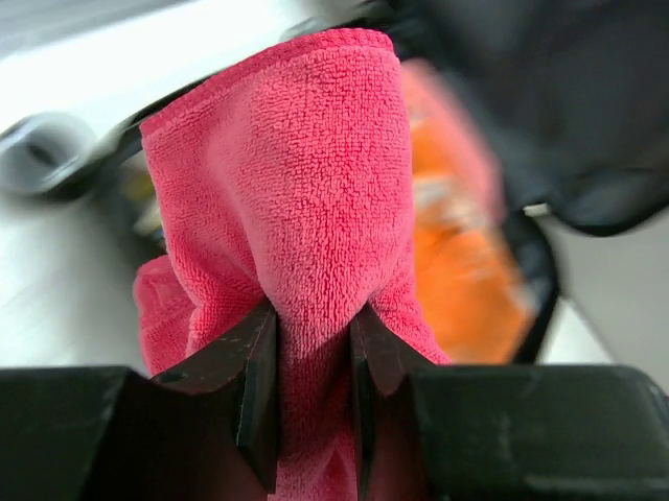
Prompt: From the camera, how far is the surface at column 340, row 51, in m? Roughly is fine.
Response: 0.12m

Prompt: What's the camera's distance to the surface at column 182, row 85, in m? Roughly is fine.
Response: 0.44m

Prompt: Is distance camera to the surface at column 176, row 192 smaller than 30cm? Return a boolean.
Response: true

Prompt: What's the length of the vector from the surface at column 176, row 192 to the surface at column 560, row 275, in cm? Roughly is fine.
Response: 58cm

